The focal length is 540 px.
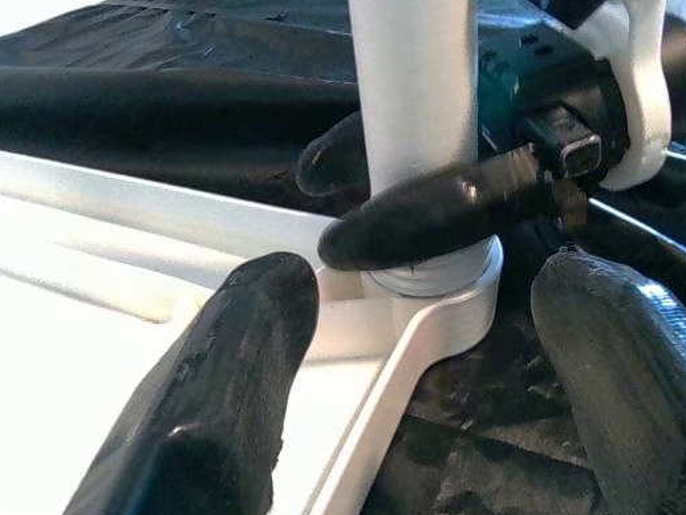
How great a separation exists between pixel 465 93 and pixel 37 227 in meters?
0.26

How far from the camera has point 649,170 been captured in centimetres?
17.0

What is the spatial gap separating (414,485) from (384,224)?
0.09 m

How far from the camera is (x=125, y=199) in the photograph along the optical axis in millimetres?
297

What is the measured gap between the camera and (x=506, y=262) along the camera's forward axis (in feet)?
0.74

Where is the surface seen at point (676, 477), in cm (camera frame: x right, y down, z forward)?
(3.8, 2.5, 5.9)

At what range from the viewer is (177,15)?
60.6 centimetres

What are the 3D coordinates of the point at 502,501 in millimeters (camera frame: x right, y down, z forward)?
(50, 76, 167)

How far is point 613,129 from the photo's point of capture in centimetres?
16.4

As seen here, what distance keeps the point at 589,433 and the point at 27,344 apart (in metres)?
0.23

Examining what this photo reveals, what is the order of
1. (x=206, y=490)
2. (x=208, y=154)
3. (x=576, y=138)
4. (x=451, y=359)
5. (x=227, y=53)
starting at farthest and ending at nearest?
1. (x=227, y=53)
2. (x=208, y=154)
3. (x=451, y=359)
4. (x=576, y=138)
5. (x=206, y=490)

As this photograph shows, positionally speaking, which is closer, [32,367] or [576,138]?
[576,138]

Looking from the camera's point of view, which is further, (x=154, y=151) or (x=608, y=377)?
(x=154, y=151)

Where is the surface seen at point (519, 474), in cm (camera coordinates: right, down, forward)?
(5.7, 6.9, 17.1)

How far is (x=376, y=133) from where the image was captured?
16.9cm

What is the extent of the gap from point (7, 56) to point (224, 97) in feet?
1.17

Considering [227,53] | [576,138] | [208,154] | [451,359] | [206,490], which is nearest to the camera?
[206,490]

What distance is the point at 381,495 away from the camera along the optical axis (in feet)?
0.58

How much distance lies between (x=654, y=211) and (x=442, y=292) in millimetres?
119

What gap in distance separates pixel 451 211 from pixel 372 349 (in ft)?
0.24

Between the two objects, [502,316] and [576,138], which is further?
[502,316]

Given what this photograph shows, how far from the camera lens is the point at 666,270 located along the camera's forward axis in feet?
0.62

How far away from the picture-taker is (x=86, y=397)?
0.712 ft
